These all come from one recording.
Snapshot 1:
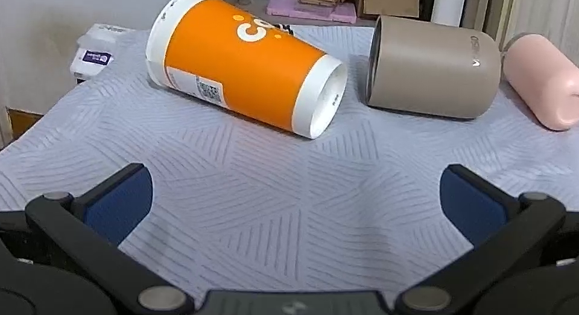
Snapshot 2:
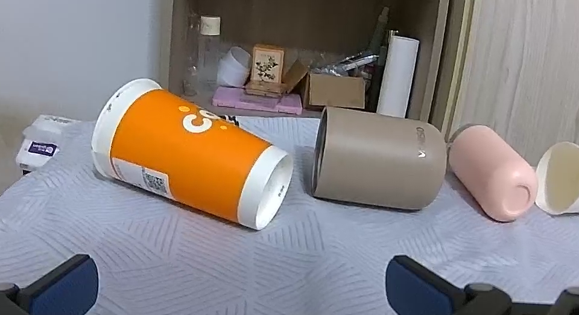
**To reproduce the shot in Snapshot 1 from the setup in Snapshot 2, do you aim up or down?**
Down.

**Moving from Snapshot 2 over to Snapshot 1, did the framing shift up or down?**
Down.

